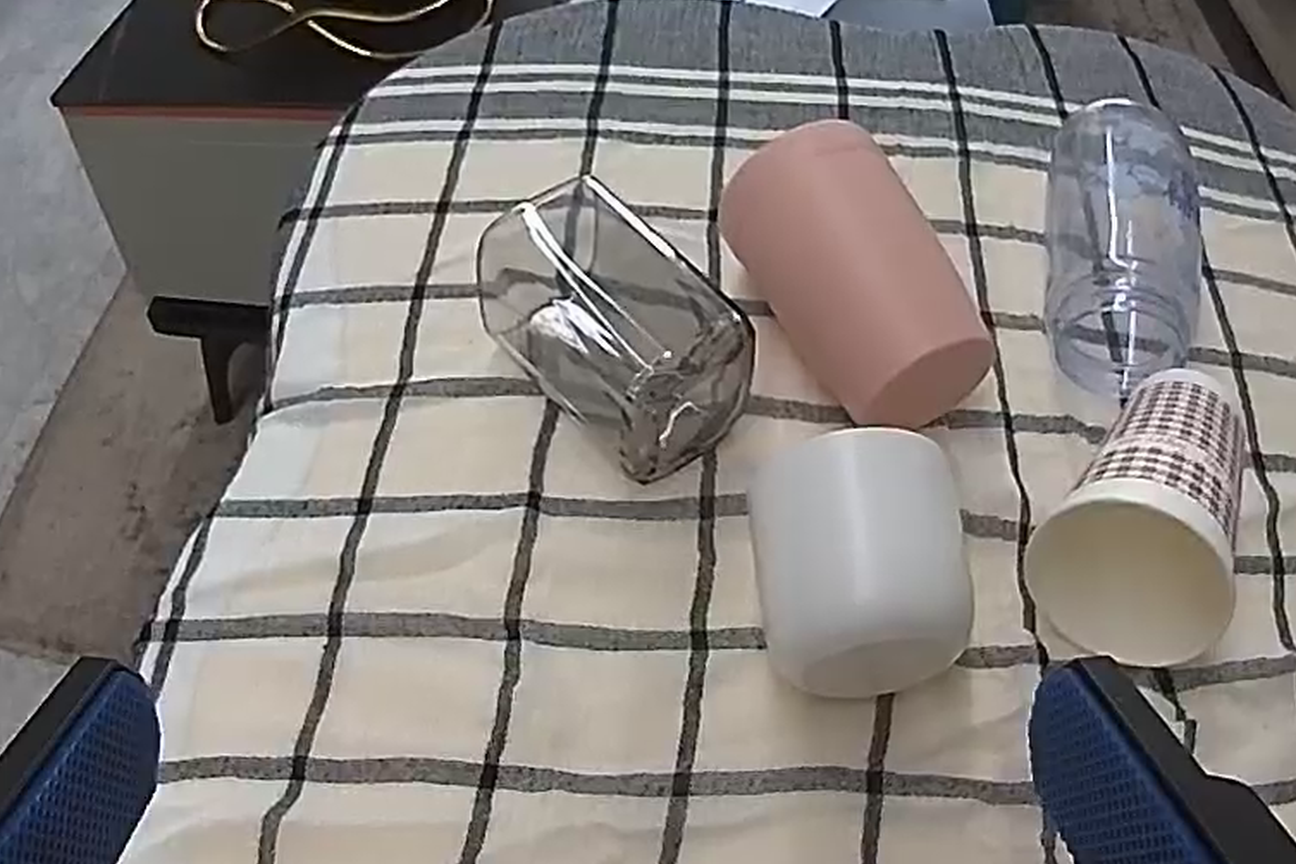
Q: If x were measured leftward from the right edge, which of the pink cup @ <857, 265> and the image centre would have the higher x, the centre or the object?
A: the centre
Q: If the photo were a map with north at the top, would the pink cup @ <857, 265> be south of the plaid paper cup @ <1145, 517>?
A: no
Q: If the image is revealed gradually from the bottom up, which of the white cup @ <864, 582> or the pink cup @ <857, 265> appears first?
A: the white cup
Q: Which should a helper touch first if told to work through the objects from right to left in this photo, the pink cup @ <857, 265> or the plaid paper cup @ <1145, 517>?
A: the plaid paper cup
Q: If the white cup @ <864, 582> and the plaid paper cup @ <1145, 517> swapped places, which one would move leftward in the picture, the plaid paper cup @ <1145, 517> or the white cup @ <864, 582>?
A: the plaid paper cup
